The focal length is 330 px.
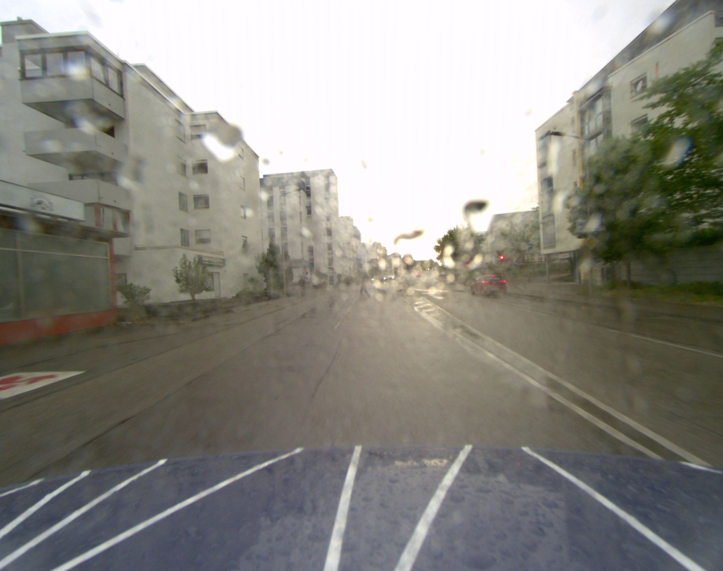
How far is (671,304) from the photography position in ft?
42.8

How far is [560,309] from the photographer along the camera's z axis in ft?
48.4

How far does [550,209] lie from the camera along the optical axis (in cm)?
3073

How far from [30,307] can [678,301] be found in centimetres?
2210

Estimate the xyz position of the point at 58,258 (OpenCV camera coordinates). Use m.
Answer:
(-9.12, -0.80, 9.70)

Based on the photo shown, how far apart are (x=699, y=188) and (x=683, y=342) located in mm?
7216

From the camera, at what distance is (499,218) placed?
206ft

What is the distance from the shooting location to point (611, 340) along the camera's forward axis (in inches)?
307

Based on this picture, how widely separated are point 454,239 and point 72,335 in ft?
187

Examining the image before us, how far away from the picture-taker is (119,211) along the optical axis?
62.8ft

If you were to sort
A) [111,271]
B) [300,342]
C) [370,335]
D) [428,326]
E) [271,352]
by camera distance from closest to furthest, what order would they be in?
[271,352] → [300,342] → [370,335] → [428,326] → [111,271]

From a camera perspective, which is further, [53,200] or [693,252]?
[693,252]

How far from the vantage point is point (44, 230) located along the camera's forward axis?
8997 millimetres

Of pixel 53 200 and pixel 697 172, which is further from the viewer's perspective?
pixel 697 172

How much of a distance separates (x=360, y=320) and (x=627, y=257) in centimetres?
1435

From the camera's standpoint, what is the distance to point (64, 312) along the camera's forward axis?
32.3 ft

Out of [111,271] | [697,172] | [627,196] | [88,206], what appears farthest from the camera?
[88,206]

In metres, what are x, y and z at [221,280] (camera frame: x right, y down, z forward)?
(-10.62, -0.39, 24.55)

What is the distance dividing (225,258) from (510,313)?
2081cm

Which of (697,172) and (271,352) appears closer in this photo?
(271,352)

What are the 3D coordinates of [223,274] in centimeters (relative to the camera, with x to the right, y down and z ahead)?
(-1063, -83, 2493)

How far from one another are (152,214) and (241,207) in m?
8.73

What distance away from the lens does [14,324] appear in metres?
8.44
